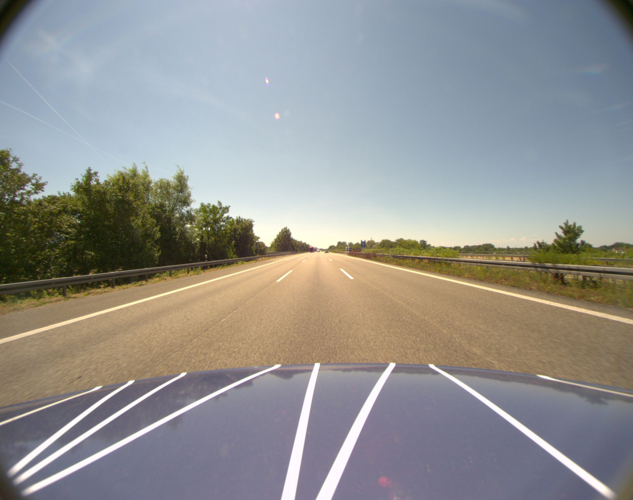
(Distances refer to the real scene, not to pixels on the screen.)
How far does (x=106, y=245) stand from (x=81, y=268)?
9.60 feet

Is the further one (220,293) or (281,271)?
(281,271)

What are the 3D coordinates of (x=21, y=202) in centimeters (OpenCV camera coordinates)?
(-1448, -244, 1086)

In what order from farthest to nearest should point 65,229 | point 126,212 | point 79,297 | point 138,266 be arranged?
point 138,266, point 126,212, point 65,229, point 79,297

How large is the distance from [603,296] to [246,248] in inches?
1526

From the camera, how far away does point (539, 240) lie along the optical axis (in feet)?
105

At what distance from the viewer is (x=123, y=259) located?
14.3m

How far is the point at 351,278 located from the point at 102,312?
9.95 meters

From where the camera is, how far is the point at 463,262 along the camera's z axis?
12.1 meters

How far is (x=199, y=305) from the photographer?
709 cm

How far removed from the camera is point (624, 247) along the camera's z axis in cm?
2418

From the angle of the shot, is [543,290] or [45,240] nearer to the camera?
[543,290]

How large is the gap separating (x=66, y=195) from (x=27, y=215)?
327 inches

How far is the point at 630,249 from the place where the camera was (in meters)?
22.6

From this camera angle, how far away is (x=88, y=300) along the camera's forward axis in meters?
8.45

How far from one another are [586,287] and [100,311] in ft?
48.9

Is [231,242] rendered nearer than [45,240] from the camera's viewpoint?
No

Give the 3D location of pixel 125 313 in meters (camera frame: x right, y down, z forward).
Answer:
(-5.57, 1.76, 6.43)

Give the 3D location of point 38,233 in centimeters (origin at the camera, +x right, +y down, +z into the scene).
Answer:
(-1304, -89, 1038)

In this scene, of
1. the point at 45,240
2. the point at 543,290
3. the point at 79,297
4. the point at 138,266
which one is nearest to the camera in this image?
the point at 543,290

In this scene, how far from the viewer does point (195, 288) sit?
34.6 ft

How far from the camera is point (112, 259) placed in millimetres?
14410

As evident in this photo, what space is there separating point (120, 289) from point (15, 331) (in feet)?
20.7
